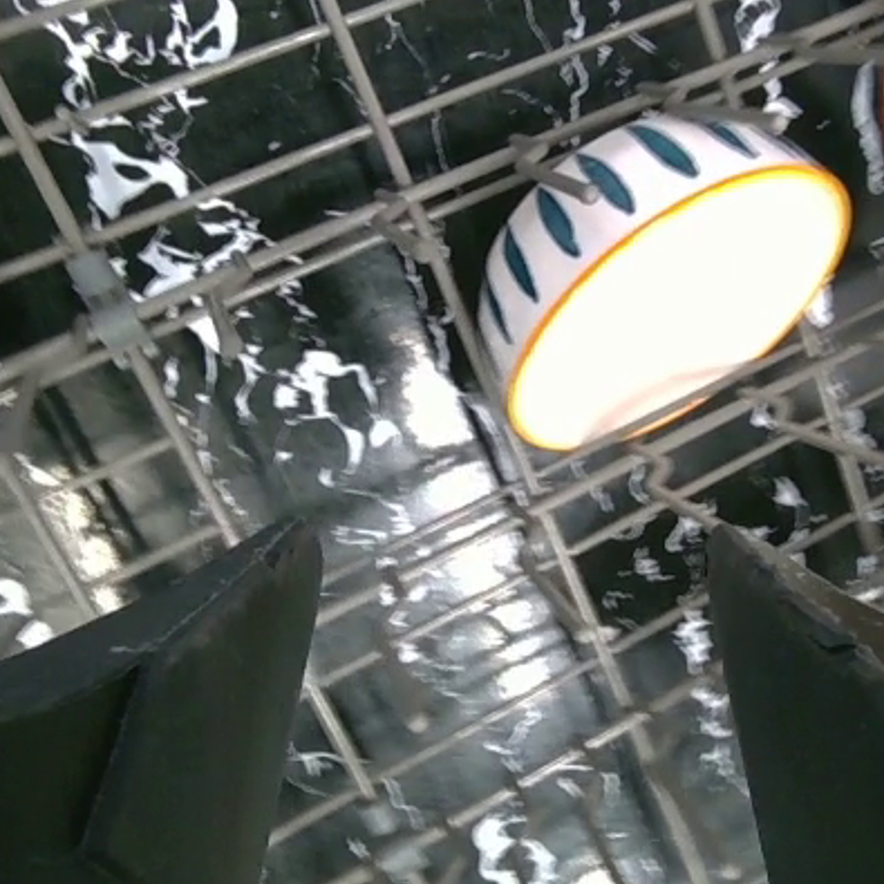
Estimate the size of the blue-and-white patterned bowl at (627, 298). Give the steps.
Actual size ≈ 9.6 cm
Edges: (499, 372), (804, 156)
Apparent size = √((804 - 499)² + (372 - 156)²) = 374 px
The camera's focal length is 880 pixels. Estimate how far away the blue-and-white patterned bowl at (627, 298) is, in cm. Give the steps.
Distance = focal length × actual size / apparent size = 880 × 9.6 / 374 = 22.6 cm
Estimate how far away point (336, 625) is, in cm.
30.5
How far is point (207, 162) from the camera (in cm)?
26.8
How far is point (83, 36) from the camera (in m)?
0.252
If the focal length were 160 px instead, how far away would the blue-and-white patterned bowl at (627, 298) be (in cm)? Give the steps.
Distance = focal length × actual size / apparent size = 160 × 9.6 / 374 = 4.1 cm
